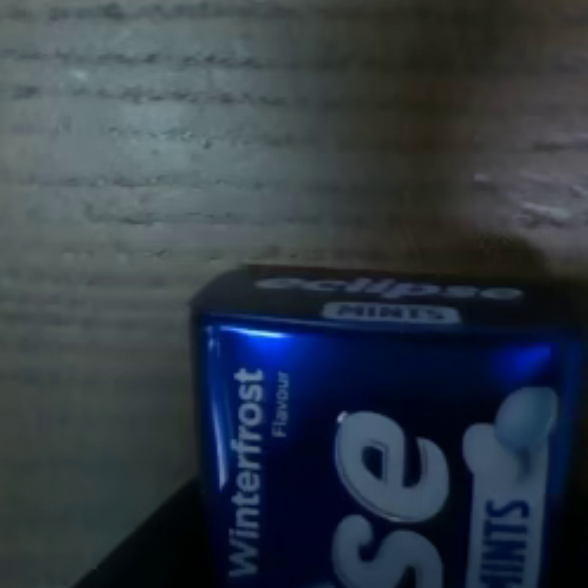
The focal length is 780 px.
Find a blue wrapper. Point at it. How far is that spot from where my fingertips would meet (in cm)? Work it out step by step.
Where the fingertips would meet: pixel (397, 483), depth ≈ 9.9 cm
Blue wrapper: pixel (386, 381), depth ≈ 6.6 cm
Ahead = object depth − fingertip depth = 6.6 − 9.9 = -3.3 cm
Right of the fingertips ≈ -0.1 cm
Down from the fingertips ≈ -1.9 cm
Straight-line distance = √(ahead² + right² + down²) = √((-3.3)² + (-0.1)² + (-1.9)²) = 3.8 cm
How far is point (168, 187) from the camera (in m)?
0.09
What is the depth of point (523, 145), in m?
0.09
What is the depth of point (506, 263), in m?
0.09
